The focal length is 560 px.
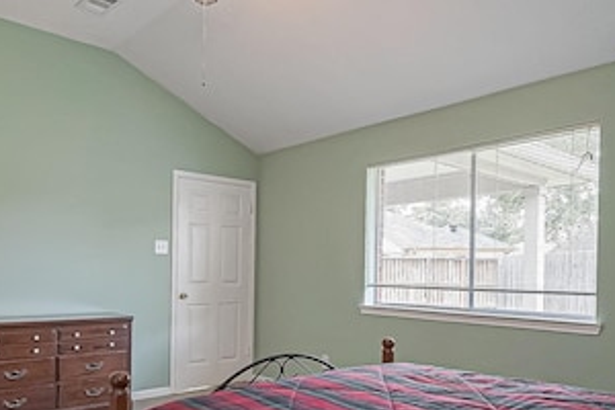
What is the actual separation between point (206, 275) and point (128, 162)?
4.21 feet

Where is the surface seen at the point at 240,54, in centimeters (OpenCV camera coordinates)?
(-51, -114, 456)

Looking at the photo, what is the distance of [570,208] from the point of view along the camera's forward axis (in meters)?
3.64

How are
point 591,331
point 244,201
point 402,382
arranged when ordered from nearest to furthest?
point 402,382, point 591,331, point 244,201

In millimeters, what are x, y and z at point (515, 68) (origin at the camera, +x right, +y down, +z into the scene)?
(1344, -859, 3758)

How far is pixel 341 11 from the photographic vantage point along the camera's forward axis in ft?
12.4

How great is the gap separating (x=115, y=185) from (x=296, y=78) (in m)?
1.82

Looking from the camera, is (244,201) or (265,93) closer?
(265,93)

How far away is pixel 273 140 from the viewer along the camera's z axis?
220 inches

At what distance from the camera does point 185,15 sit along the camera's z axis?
170 inches

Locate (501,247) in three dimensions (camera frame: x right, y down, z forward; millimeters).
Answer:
(1385, 315, 4007)

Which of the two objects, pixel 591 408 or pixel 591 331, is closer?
pixel 591 408

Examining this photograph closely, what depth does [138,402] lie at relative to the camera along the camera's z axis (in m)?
4.71

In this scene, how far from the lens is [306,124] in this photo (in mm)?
5162

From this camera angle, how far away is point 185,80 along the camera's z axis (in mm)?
5136

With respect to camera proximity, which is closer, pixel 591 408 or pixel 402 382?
pixel 591 408

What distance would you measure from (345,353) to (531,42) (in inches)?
111

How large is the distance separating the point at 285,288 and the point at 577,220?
2.82 metres

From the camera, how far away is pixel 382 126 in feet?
15.8

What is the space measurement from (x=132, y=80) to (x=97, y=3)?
98 cm

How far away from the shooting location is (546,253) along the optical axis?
12.2ft

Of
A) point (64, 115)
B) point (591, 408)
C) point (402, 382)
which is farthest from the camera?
point (64, 115)

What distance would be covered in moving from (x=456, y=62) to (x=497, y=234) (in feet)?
4.02
